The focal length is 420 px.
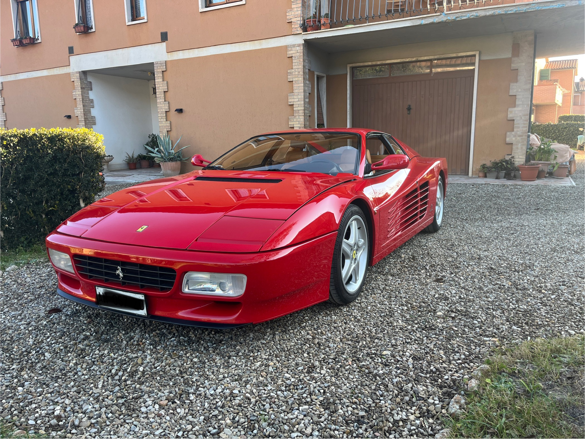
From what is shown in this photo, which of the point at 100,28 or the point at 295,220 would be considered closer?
the point at 295,220

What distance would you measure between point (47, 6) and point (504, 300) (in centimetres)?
1538

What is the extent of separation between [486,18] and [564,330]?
25.4ft

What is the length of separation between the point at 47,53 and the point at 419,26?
11.5 m

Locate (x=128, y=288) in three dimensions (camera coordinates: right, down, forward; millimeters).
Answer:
(-882, 373, 2244)

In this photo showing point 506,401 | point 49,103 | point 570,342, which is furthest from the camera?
point 49,103

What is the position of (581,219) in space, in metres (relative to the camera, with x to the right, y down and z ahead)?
(3.82, 0.01, 5.54)

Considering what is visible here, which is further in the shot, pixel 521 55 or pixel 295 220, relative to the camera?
pixel 521 55

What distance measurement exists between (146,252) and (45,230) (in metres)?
3.04

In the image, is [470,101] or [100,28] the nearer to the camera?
[470,101]

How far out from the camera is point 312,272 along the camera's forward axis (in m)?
2.39

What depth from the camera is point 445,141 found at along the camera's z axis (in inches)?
416

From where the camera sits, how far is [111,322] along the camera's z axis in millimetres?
2639

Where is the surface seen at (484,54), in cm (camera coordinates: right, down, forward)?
(445, -383, 972)

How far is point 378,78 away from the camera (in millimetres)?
10938

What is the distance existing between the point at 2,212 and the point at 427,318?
14.1 ft

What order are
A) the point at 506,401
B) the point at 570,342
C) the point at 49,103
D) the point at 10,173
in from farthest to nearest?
the point at 49,103, the point at 10,173, the point at 570,342, the point at 506,401

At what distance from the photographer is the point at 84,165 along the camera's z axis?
15.0 ft

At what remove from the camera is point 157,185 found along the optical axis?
125 inches

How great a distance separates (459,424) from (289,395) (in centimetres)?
73

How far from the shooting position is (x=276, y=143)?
372cm

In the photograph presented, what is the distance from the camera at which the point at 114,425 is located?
5.74 feet

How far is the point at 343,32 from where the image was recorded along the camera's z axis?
30.0 ft
